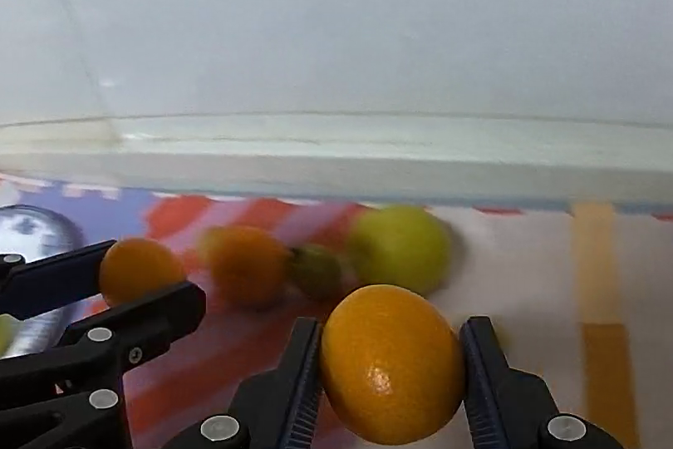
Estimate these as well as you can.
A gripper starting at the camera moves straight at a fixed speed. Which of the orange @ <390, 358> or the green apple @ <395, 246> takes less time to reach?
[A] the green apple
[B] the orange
B

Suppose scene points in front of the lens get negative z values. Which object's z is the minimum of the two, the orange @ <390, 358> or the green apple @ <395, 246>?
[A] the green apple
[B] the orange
A

